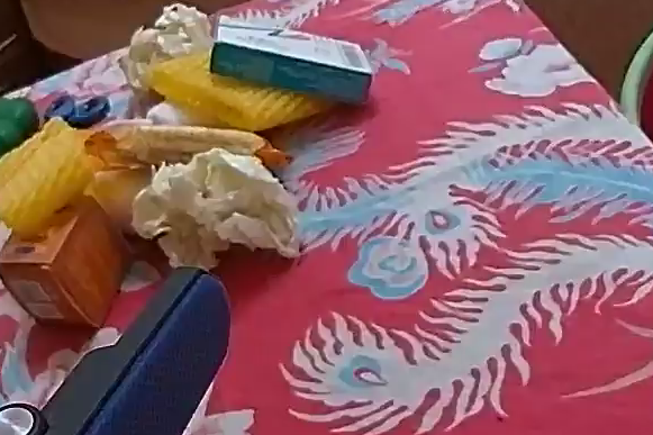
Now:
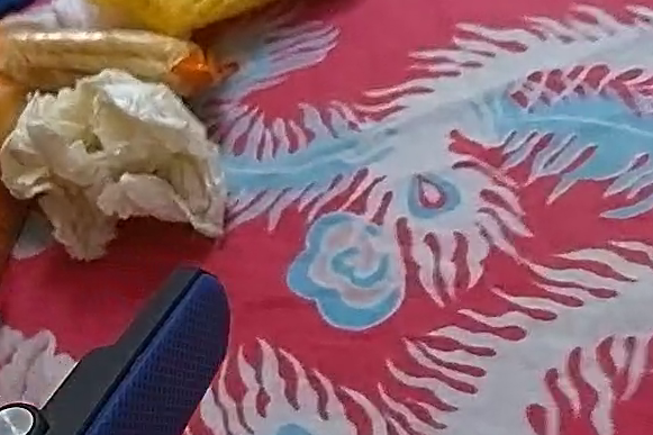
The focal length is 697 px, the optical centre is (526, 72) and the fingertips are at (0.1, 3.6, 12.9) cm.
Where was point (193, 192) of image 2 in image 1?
[279, 229]
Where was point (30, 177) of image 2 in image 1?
[156, 221]
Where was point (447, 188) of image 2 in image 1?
[450, 216]
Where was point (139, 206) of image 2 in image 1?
[245, 235]
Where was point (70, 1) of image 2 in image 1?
[161, 111]
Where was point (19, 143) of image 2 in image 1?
[158, 191]
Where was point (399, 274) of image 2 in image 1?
[423, 266]
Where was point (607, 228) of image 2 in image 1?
[553, 228]
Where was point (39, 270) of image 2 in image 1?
[149, 294]
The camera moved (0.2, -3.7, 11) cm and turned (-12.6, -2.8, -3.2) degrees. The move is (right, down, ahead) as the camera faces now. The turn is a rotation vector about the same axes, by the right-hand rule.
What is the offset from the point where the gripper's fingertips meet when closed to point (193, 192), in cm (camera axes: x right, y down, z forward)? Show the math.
Same point in image 1: (279, 229)
Lens distortion: significant, but it mostly cancels in the depth
Without the rotation = (279, 229) rotated by (12.6, 2.8, 3.2) degrees = (318, 60)
Disparity in y = 60 - 192 = -132 px
Pixels from centre = 60 - 72 = -12 px
Depth = (focal length * move down - pixels from centre * move ahead) / disparity = (697 * (-3.7) - (-12) * 11) / (-132) = (-2578.9 - (-132)) / (-132) = -2446.9 / (-132) = 18.5 cm
Right of the camera ≈ -9.7 cm
Down from the camera ≈ 3.5 cm
Offset = (right, down, depth) - fingertips = (-9.7, 3.5, 18.5) - (0.1, 3.6, 12.9) = (-9.8, -0.1, 5.6) cm
If I closed now, would that point be between the fingertips? no
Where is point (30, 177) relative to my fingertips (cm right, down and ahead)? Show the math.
Same point in image 1: (156, 221)
Lens distortion: too large to triangulate
Depth by eye ≈ 17.2 cm
Right of the camera ≈ -15.2 cm
Down from the camera ≈ 3.2 cm
Offset = (right, down, depth) - fingertips = (-15.2, 3.2, 17.2) - (0.1, 3.6, 12.9) = (-15.3, -0.4, 4.3) cm
If I closed now, would that point be between the fingertips? no
